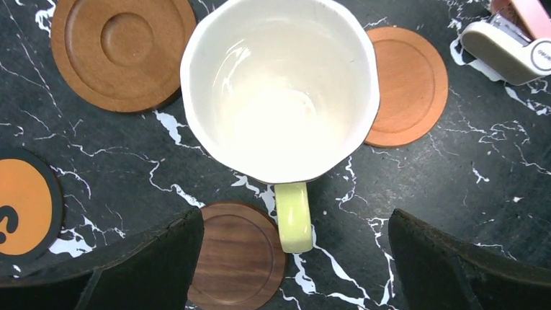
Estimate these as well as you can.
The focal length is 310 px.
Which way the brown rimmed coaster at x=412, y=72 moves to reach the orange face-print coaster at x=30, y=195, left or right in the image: left.
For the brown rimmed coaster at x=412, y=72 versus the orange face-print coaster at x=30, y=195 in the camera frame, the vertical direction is up.
